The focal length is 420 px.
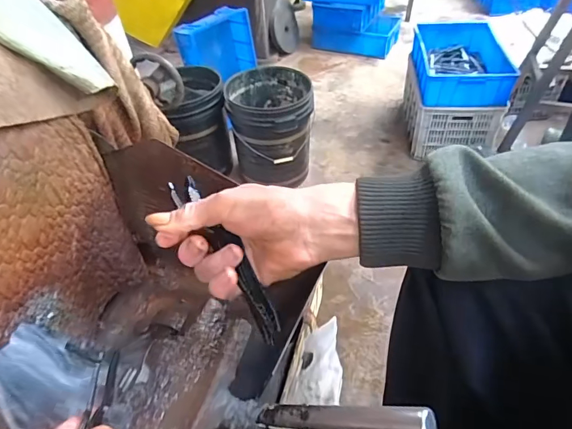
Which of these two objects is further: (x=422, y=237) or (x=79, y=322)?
(x=79, y=322)

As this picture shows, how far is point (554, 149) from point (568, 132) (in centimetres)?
161.4

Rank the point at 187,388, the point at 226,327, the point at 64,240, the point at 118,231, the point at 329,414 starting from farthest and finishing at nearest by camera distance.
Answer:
the point at 118,231 > the point at 64,240 > the point at 226,327 > the point at 187,388 > the point at 329,414

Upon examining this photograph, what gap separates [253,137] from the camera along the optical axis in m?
1.65

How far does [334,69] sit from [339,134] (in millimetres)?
797

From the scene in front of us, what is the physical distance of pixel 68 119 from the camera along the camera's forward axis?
46.5 cm

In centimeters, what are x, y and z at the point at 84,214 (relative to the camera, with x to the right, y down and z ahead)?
(-24.3, 0.0, 50.6)

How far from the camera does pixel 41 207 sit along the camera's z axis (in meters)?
0.45

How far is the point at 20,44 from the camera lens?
0.41 metres

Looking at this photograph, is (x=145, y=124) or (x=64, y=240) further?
(x=145, y=124)

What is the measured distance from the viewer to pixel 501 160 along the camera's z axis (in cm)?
31.1

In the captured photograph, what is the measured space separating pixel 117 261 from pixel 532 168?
0.49 m

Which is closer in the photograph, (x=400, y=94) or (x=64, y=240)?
(x=64, y=240)

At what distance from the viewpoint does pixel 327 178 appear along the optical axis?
6.521 feet

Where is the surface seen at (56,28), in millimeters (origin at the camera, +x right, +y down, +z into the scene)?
(-255, -207, 464)

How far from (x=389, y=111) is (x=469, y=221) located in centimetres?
219.8

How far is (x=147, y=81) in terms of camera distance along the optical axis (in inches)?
30.80

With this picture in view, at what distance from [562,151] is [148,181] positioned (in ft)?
1.40

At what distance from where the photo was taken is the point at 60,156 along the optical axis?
0.46m

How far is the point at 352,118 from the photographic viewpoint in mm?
2320

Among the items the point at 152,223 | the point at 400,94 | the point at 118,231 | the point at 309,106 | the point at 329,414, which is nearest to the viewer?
the point at 329,414

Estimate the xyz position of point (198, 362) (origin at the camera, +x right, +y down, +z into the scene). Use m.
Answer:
(-0.079, 0.134, 0.378)

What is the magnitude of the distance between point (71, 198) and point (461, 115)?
170.1 cm
